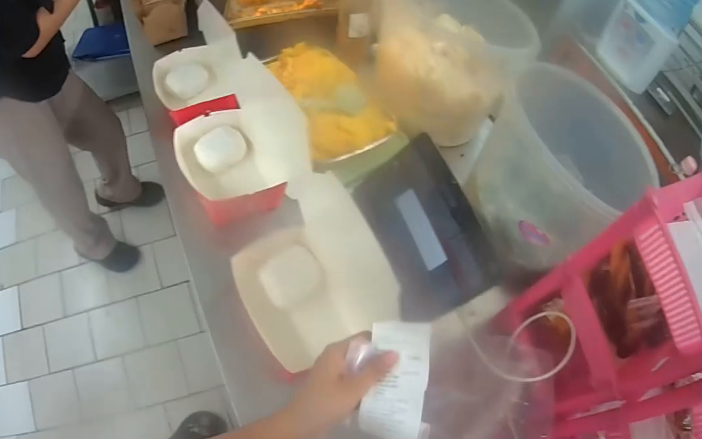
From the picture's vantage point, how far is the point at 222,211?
60.6 centimetres

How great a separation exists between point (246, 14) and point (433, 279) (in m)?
0.580

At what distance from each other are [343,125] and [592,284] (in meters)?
0.457

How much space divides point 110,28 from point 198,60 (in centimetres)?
155.2

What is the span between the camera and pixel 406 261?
58.8 centimetres

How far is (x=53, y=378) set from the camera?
100.6 centimetres

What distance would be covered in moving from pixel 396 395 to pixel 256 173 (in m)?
0.425

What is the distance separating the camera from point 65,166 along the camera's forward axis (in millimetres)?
833

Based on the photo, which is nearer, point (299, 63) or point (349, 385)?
point (349, 385)

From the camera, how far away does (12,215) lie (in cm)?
132.9

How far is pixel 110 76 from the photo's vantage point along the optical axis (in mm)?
1720

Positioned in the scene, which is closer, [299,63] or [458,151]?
[299,63]

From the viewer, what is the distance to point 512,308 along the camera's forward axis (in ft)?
1.807

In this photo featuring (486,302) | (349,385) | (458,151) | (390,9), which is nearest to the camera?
(349,385)

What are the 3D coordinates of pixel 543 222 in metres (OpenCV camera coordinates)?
(0.333, -0.001, 0.640)

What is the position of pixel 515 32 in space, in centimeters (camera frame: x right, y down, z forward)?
(34.8, -37.4, 71.4)

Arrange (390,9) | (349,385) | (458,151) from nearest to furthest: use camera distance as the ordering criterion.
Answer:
1. (349,385)
2. (390,9)
3. (458,151)

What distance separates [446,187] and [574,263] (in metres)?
0.214

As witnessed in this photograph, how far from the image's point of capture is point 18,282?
45.30 inches

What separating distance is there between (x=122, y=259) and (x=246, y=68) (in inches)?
40.38

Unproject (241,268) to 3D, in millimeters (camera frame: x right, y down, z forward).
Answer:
(-152, 68, 551)

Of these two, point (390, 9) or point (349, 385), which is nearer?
point (349, 385)

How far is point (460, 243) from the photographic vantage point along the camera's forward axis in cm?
54.3
